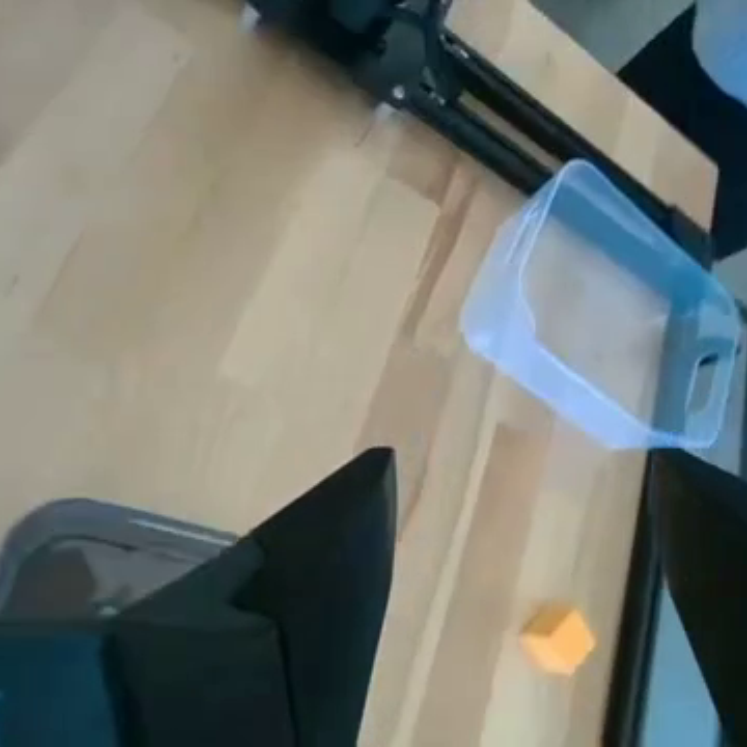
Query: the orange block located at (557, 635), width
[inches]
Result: About 1.6 in.
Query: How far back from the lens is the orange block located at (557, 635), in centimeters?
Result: About 43.6 cm.
